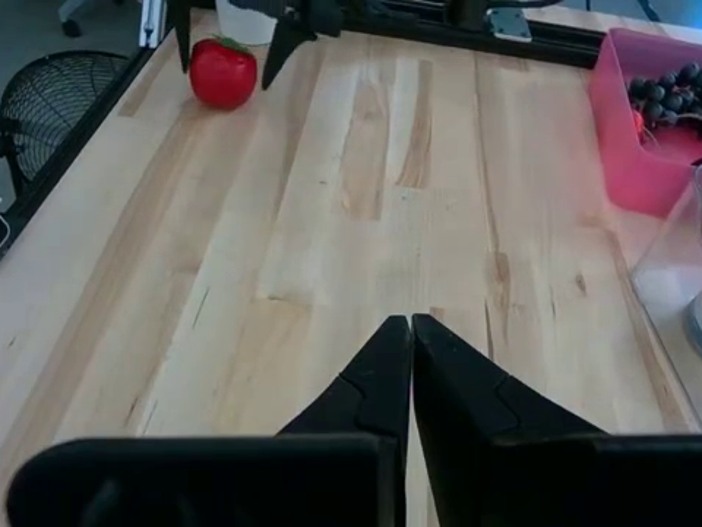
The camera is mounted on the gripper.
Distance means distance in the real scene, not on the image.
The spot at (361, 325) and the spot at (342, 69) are 35 centimetres apart.
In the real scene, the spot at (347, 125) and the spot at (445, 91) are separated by 14 centimetres, point to point.
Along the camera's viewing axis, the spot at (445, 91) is 55 centimetres out.
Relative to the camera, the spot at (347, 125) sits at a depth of 49 centimetres.
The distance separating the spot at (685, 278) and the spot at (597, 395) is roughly 14 centimetres.
